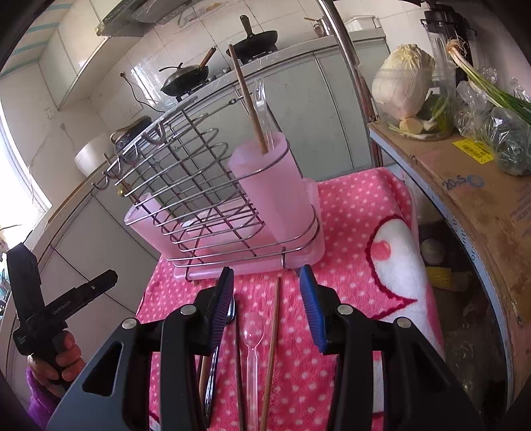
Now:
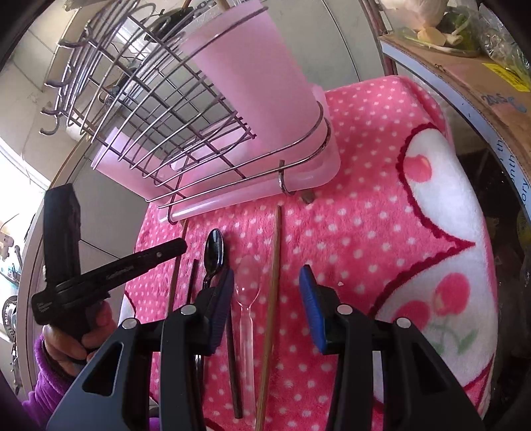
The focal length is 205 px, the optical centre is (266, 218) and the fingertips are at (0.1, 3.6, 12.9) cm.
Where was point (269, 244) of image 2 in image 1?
[271, 304]
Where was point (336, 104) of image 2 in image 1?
[326, 197]
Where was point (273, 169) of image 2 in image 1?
[278, 253]
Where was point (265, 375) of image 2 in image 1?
[267, 396]
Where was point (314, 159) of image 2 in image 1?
[307, 247]
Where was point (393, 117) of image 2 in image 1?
[367, 210]
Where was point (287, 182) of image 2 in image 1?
[287, 262]
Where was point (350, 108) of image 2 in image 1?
[337, 201]
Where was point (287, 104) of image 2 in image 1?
[293, 213]
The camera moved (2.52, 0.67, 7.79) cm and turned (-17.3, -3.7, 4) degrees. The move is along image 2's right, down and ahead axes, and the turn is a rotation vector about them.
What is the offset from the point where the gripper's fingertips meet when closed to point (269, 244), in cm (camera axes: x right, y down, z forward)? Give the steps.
Match in image 1: (271, 304)
Lens distortion: small
Without the rotation = (271, 304) rotated by (17.3, 3.7, -4) degrees = (287, 237)
Disparity in x = 287 - 269 = 18 px
Pixels from centre = 287 - 266 = 21 px
Depth = (focal length * move right - pixels from centre * move ahead) / disparity = (205 * 2.52 - 21 * 7.79) / 18 = (516.6 - 163.59) / 18 = 353.01 / 18 = 19.6 cm
Right of the camera = (x - centre x) * depth / focal length = (269 - 266) * 19.6 / 205 = 0.3 cm
Down from the camera = (y - centre y) * depth / focal length = (244 - 218) * 19.6 / 205 = 2.5 cm
From the fingertips = (right, down, depth) - fingertips = (0.3, 2.5, 19.6) - (0.1, 3.6, 12.9) = (0.2, -1.1, 6.7) cm
Between the fingers? no
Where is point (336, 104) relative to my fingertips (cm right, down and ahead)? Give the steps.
Match in image 1: (326, 197)
Lens distortion: too large to triangulate
Estimated depth ≈ 22.5 cm
Right of the camera ≈ 9.0 cm
Down from the camera ≈ -14.8 cm
From the fingertips = (right, down, depth) - fingertips = (9.0, -14.8, 22.5) - (0.1, 3.6, 12.9) = (8.9, -18.4, 9.6) cm
Between the fingers? no
